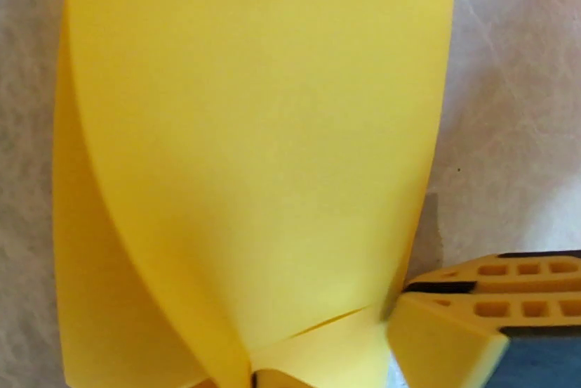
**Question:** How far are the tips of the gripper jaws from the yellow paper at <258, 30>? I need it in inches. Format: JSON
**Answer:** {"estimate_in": 3}

